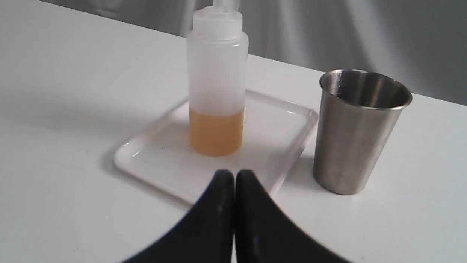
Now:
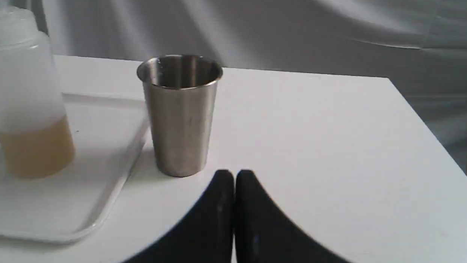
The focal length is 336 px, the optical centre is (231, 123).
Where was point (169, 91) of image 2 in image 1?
[349, 106]
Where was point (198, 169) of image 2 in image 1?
[355, 191]
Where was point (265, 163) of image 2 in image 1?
[433, 205]
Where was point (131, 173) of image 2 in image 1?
[289, 175]
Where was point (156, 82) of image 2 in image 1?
[334, 94]
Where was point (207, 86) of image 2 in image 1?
[392, 110]
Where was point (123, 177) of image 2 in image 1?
[282, 177]
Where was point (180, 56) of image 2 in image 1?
[365, 72]
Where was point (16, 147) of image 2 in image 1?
[201, 127]
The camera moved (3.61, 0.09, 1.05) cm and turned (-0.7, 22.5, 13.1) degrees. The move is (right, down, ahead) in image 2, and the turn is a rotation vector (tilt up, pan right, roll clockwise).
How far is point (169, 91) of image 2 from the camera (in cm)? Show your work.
Same point in image 1: (349, 106)
Lens distortion: small
Without the rotation = (349, 106) rotated by (0.7, -22.5, -13.1) degrees = (207, 93)
Disparity in x = 207 - 169 = 38 px
Pixels from centre = 207 - 231 = -24 px
Depth = (focal length · move right - pixels from centre · move ahead) / disparity = (336 · 3.61 - (-24) · 1.05) / 38 = (1212.96 - (-25.2)) / 38 = 1238.16 / 38 = 32.6 cm
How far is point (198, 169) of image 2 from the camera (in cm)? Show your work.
Same point in image 1: (355, 191)
Lens distortion: small
Without the rotation = (355, 191) rotated by (0.7, -22.5, -13.1) degrees = (229, 169)
Disparity in x = 229 - 198 = 31 px
Pixels from centre = 229 - 231 = -2 px
Depth = (focal length · move right - pixels from centre · move ahead) / disparity = (336 · 3.61 - (-2) · 1.05) / 31 = (1212.96 - (-2.1)) / 31 = 1215.06 / 31 = 39.2 cm
